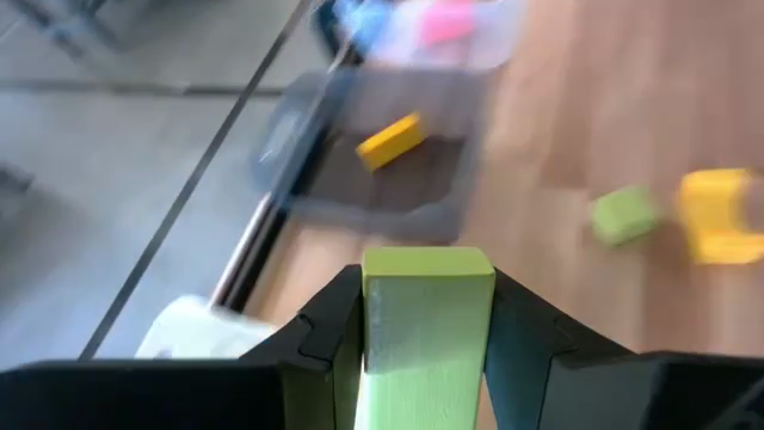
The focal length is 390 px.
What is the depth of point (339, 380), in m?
0.07
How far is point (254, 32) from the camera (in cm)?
268.3
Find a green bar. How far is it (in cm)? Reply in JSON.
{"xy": [426, 313], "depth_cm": 8.6}
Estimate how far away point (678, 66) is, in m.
0.36
